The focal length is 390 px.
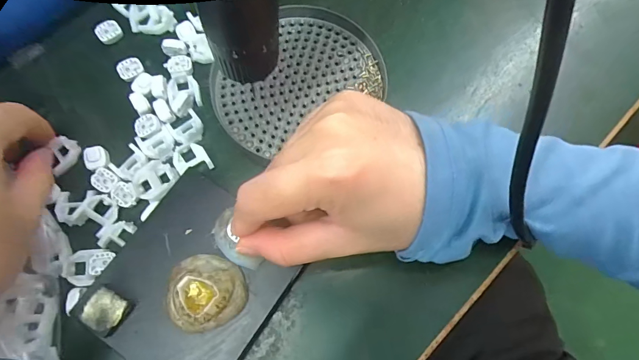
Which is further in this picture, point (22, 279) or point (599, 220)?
point (22, 279)

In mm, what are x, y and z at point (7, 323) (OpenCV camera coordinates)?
(-172, 79, 214)

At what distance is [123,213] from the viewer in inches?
9.89

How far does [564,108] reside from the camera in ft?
1.104

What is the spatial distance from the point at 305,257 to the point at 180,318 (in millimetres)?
76

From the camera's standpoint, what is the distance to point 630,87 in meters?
0.335

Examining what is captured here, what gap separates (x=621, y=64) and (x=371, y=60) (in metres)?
0.232

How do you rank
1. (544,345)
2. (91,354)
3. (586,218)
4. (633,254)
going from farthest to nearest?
(544,345), (91,354), (633,254), (586,218)

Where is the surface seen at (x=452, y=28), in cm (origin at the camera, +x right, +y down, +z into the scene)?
(10.0, -11.4, 29.3)

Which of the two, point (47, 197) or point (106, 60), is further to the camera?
point (106, 60)

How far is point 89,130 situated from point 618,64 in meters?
0.425

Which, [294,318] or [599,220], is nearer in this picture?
[599,220]

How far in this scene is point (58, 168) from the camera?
255 mm

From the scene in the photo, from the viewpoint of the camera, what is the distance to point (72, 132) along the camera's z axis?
10.52 inches

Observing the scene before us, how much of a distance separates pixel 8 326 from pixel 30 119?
116 mm

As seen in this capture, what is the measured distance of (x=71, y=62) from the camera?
0.275 m

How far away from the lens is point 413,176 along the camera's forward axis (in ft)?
0.567

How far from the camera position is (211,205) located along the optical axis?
23.4 centimetres

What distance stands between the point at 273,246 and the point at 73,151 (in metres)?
0.162

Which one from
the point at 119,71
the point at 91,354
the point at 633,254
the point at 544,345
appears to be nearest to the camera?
the point at 633,254

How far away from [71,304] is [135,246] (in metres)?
0.047

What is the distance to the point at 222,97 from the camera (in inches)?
10.45

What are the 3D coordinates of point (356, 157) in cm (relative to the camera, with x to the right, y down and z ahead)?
(1.5, -0.9, 15.9)
